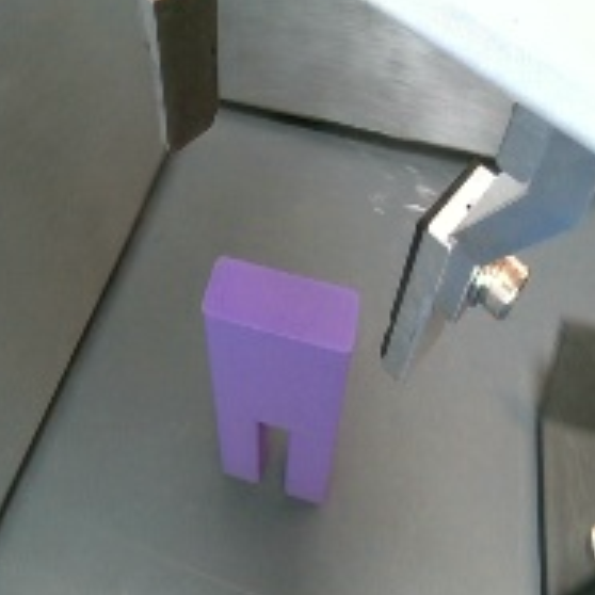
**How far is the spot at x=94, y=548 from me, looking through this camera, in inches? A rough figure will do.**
About 9 in.

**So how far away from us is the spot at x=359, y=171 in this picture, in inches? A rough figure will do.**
It's 14 in away.

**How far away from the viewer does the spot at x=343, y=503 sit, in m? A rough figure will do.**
About 0.24 m.

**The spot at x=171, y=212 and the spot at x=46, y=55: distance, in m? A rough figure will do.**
Straight line: 0.10 m.

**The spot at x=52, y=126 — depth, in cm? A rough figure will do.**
It's about 28 cm away.

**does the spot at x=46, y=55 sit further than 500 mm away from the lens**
No.

